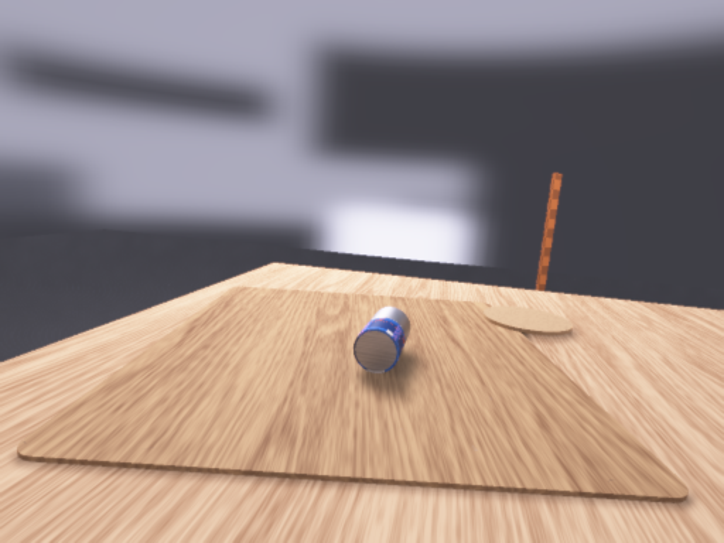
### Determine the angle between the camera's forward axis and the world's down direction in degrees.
79

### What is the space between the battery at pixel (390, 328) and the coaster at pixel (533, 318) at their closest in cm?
13

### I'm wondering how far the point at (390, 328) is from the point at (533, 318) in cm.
22

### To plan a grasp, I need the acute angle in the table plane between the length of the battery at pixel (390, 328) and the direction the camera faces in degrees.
14

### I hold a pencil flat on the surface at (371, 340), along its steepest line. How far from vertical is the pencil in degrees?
0

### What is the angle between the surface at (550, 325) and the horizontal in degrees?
2

